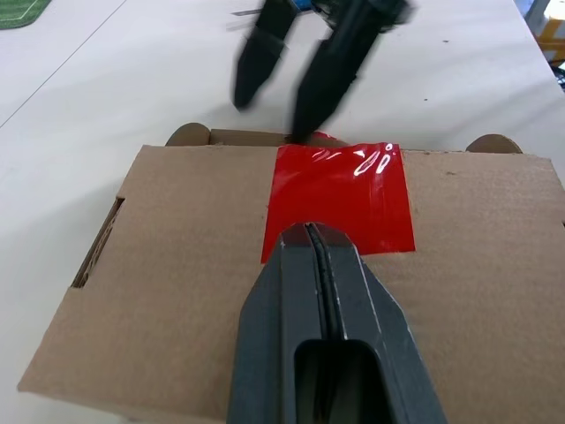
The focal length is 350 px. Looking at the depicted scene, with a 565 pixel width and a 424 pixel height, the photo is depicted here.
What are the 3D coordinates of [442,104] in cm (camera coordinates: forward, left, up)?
(26.0, -12.1, 8.2)

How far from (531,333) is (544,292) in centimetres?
1.3

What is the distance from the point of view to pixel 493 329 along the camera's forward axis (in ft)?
0.296

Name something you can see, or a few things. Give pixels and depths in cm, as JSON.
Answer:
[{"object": "red tape", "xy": [340, 199], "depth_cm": 11.5}]

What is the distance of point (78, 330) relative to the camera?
0.095 meters

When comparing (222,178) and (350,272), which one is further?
(222,178)

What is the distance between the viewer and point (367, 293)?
65 millimetres

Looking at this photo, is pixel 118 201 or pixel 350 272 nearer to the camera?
pixel 350 272

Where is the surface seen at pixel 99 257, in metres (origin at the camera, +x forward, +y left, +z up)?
(0.111, 0.059, -0.014)

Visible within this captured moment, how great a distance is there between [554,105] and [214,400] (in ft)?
0.992

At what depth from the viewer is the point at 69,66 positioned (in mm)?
347

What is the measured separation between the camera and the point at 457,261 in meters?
0.103

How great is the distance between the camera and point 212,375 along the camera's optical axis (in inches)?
3.27

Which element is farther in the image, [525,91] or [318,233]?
[525,91]

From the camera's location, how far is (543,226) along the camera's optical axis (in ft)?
0.346

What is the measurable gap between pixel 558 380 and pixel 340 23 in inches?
6.16

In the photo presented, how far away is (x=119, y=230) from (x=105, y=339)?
0.039 metres

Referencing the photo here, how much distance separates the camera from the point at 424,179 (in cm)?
11.8
